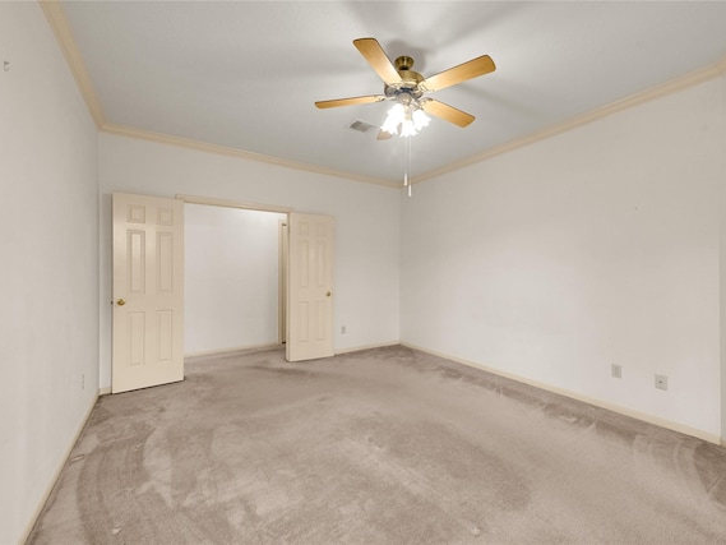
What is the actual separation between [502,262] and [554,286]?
68 centimetres

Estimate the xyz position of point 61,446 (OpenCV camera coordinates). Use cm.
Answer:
(-186, 108, 217)

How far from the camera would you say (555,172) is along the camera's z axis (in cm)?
328

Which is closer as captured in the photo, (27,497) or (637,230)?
(27,497)

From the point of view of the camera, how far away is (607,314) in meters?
2.85

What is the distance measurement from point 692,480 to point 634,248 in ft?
5.52

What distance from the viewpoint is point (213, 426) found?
270cm

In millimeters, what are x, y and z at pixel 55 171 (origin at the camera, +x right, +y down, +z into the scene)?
(-1842, -608, 2111)

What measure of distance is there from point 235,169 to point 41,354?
2945 millimetres

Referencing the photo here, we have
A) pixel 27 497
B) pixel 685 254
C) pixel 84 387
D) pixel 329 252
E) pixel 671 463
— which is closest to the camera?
pixel 27 497

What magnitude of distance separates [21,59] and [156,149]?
2.30 meters

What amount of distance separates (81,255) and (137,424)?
1.41m

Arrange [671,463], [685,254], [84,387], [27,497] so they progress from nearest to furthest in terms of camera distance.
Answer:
[27,497], [671,463], [685,254], [84,387]

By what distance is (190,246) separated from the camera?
5088 mm

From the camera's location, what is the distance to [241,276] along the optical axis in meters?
5.45

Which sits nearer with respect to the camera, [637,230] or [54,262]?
[54,262]

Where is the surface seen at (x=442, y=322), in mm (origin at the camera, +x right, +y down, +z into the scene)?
(1152, 711, 4701)

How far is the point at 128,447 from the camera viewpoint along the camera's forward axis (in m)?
2.41

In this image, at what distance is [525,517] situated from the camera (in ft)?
5.36

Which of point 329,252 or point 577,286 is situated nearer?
point 577,286

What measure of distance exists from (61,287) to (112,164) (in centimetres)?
197

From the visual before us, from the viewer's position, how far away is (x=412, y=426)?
2.64m

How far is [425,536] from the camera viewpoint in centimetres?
154
